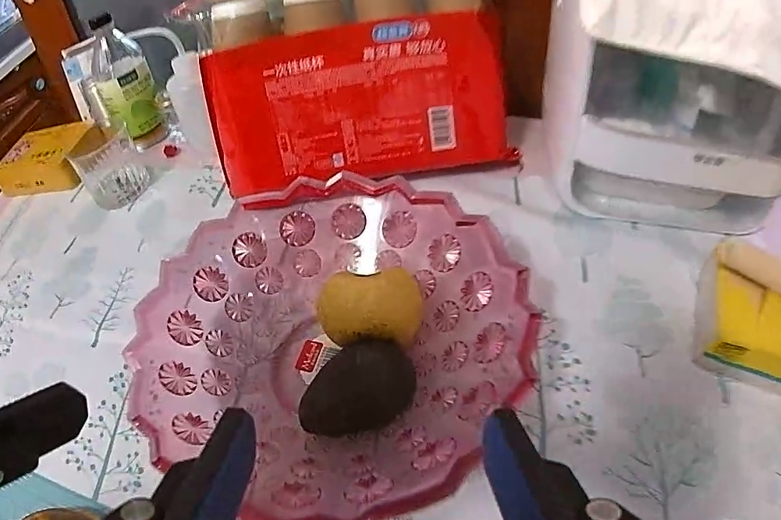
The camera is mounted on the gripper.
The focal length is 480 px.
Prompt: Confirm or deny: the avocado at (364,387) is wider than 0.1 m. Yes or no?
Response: no

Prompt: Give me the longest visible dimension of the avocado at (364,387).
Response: 0.083 m

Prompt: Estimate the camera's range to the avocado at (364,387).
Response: 0.286 m

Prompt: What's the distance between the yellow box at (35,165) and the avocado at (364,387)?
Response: 0.577 m

